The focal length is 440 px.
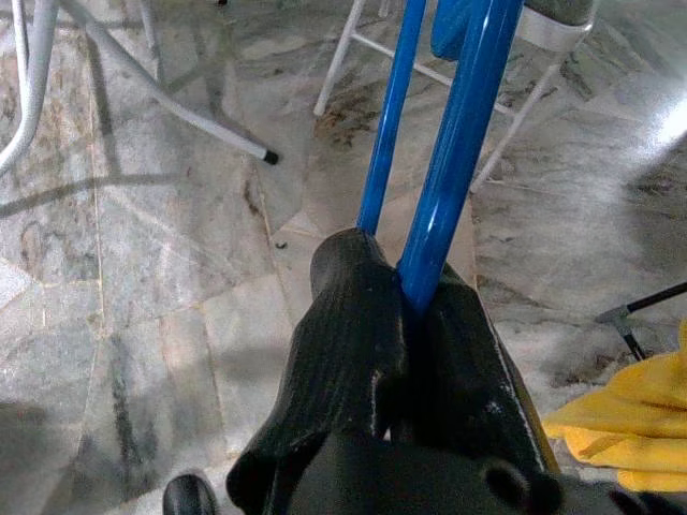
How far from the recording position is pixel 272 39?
1072 mm

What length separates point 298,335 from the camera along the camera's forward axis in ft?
0.213

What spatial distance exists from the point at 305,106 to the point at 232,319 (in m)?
0.524

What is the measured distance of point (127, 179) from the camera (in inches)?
33.55

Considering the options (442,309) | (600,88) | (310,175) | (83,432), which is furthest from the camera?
(600,88)

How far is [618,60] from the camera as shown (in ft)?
4.327

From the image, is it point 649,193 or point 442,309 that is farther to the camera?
point 649,193

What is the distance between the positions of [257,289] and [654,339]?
2.811 feet

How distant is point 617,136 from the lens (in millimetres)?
1186

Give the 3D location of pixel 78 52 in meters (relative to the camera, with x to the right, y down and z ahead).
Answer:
(-0.574, -0.445, 0.946)

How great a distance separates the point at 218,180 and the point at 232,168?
4.0 centimetres

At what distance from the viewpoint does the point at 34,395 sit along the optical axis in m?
0.678

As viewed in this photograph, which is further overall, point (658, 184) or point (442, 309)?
point (658, 184)

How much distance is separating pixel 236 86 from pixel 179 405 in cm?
69.3

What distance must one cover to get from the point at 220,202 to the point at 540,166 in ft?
2.568

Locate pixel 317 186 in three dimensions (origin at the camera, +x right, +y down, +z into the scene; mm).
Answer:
(-51, -147, 930)

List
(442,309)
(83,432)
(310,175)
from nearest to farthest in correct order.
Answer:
(442,309) < (83,432) < (310,175)

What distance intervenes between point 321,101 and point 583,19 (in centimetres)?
52.1

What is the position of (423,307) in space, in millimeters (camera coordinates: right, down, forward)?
(13, 8, 69)

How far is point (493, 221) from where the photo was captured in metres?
0.989

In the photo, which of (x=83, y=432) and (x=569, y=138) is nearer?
(x=83, y=432)

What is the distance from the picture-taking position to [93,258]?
0.782 m

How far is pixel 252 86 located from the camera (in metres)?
1.001
